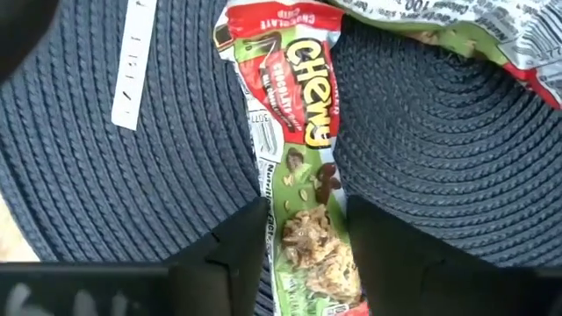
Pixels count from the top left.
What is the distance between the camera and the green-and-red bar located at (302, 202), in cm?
Maybe 10.5 centimetres.
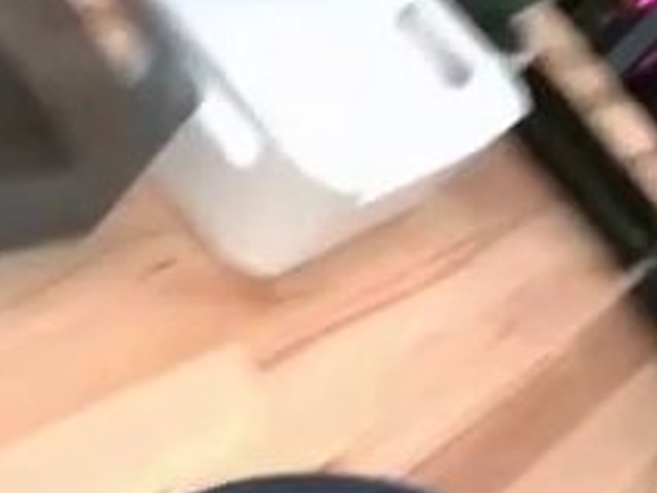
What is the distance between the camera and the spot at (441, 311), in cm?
Maybe 54.8 centimetres.
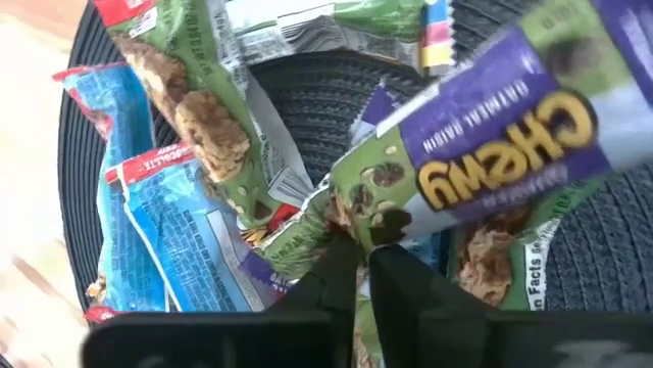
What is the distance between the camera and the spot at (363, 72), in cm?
Maybe 11.7 centimetres.
